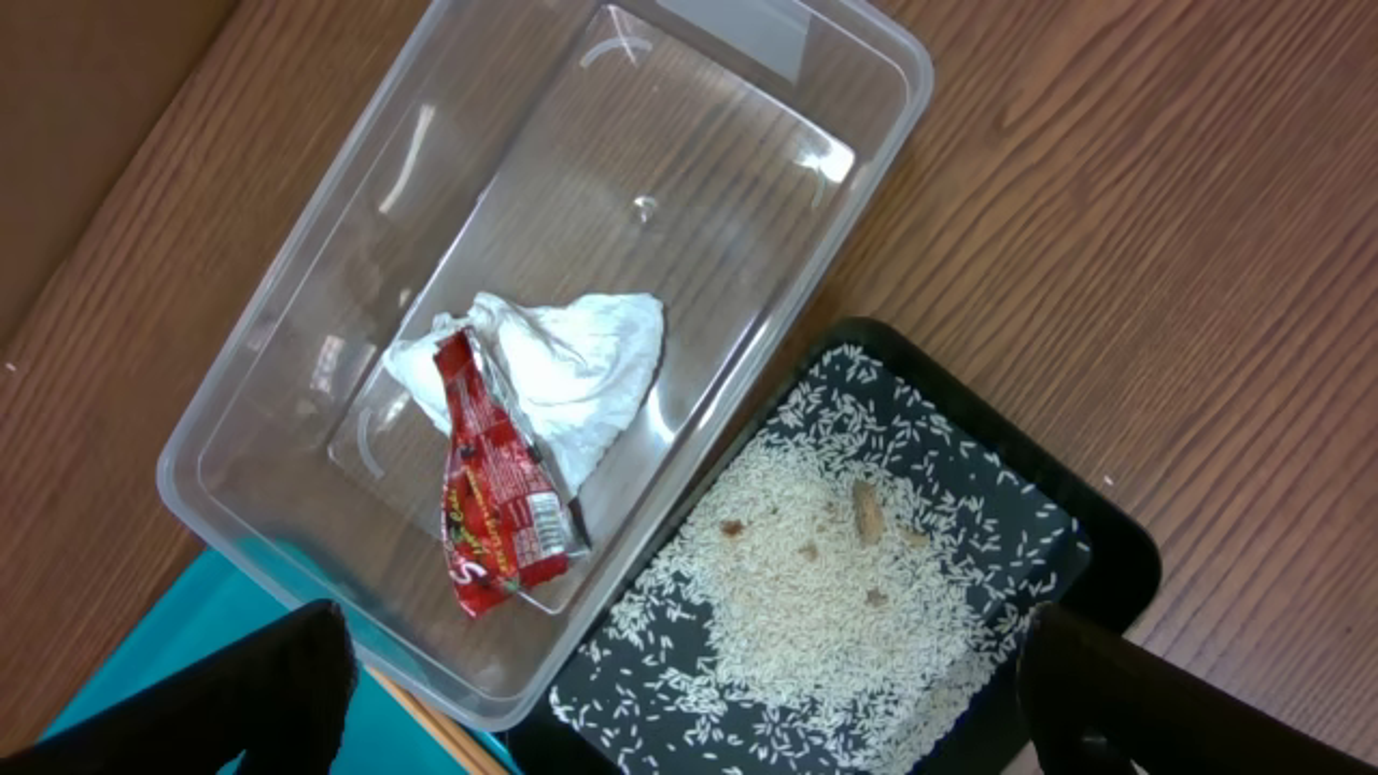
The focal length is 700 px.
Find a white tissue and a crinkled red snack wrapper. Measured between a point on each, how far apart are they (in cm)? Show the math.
White tissue: at (575, 351), depth ≈ 34.7 cm
Crinkled red snack wrapper: at (504, 513), depth ≈ 34.1 cm
Offset across the image ≈ 8.6 cm
Depth offset = 34.7 - 34.1 = 0.6 cm
Total distance = sqrt(offset across the image^2 + depth offset^2) = sqrt(8.6^2 + 0.6^2) = 8.6 cm
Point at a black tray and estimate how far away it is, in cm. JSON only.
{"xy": [1112, 588], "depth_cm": 32.3}
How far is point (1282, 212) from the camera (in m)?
0.34
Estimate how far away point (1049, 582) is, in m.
0.34
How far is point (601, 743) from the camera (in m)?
0.37
